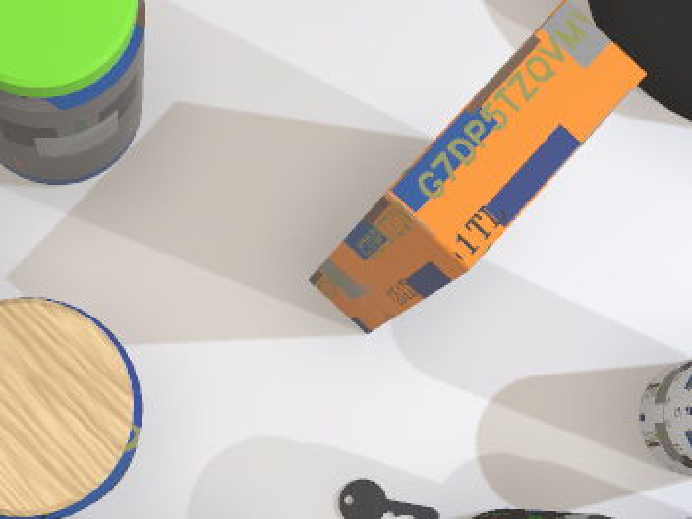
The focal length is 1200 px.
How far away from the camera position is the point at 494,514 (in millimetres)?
515

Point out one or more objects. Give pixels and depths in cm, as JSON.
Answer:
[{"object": "jar", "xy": [44, 36], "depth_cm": 40.9}]

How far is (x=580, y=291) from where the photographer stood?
565 millimetres

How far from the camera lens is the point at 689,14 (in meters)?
0.521

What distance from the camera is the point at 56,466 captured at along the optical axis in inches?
14.38

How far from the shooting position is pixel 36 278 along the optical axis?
522 millimetres
